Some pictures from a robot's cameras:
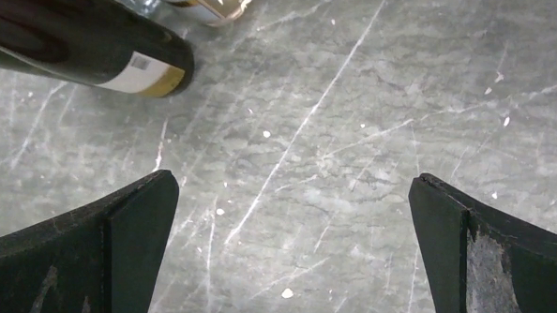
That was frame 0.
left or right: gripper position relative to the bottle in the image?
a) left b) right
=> b) right
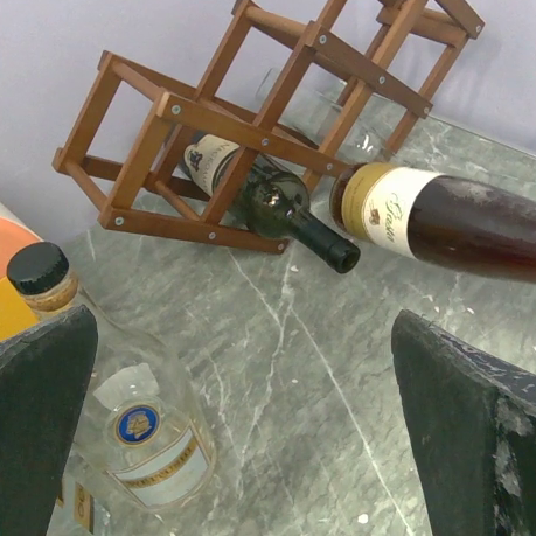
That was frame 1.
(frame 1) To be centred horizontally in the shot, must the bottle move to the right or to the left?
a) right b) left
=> b) left
